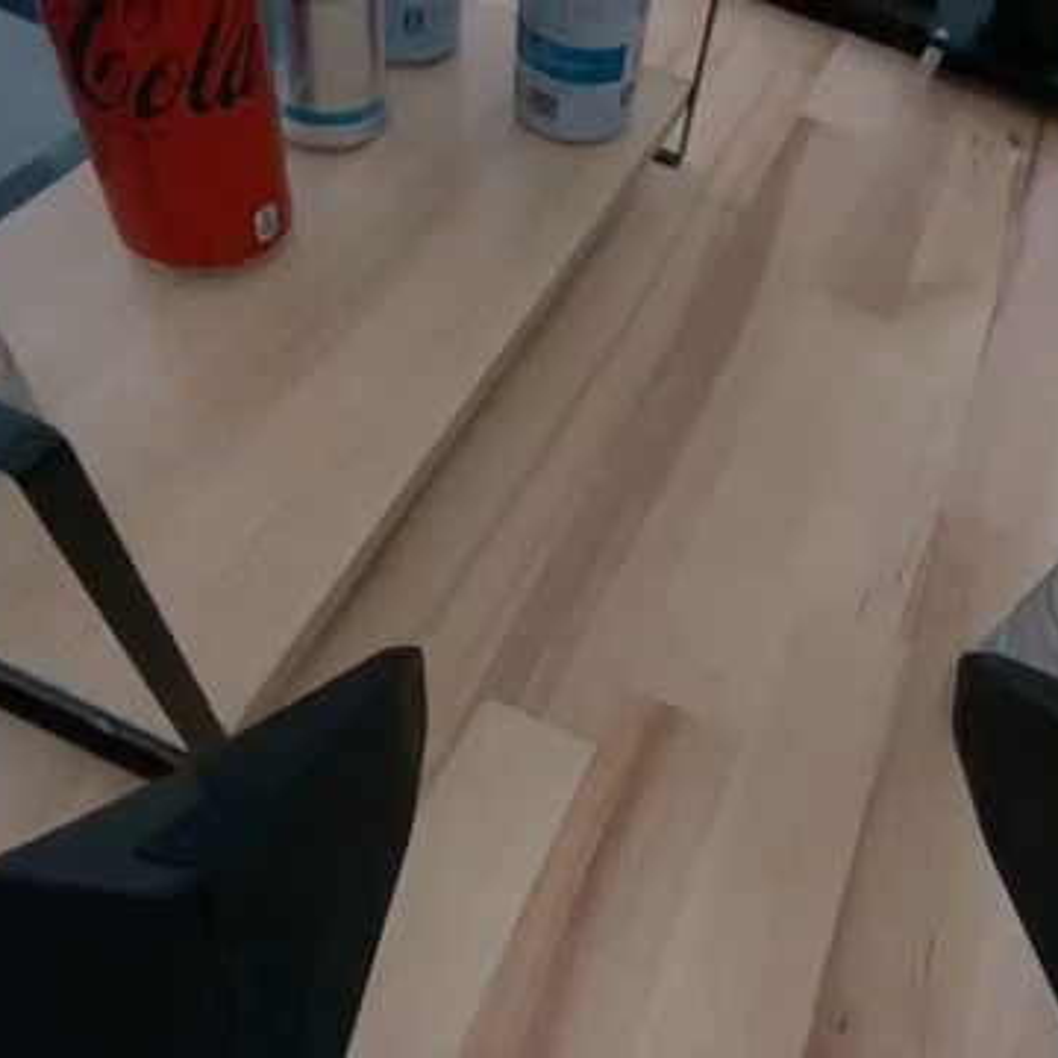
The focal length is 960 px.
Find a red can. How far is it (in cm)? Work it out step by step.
Position in the image: (160, 57)
Endpoints: (90, 142), (279, 109)
Apparent span = sqrt((279 - 90)**2 + (142 - 109)**2) = 192 px
True span ~ 6.2 cm
Depth = focal length * true span / apparent span = 960 * 6.2 / 192 = 31.0 cm
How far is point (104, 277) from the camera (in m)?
0.35
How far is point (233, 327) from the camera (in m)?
0.35
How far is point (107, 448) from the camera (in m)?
0.31
